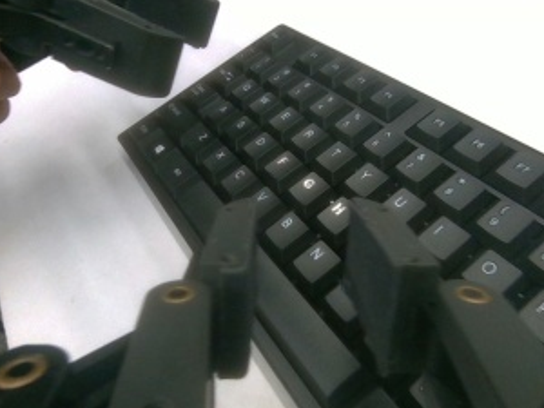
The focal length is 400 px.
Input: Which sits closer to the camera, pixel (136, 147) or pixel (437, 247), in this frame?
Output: pixel (437, 247)
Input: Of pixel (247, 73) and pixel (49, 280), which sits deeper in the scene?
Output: pixel (247, 73)
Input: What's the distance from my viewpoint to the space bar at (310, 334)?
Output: about 13.2 cm
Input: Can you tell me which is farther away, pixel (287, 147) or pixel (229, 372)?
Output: pixel (287, 147)
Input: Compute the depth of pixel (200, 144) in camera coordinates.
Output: about 20.3 cm
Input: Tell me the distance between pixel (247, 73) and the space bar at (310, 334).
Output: about 15.9 cm
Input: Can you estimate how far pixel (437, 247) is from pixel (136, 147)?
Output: about 16.6 cm
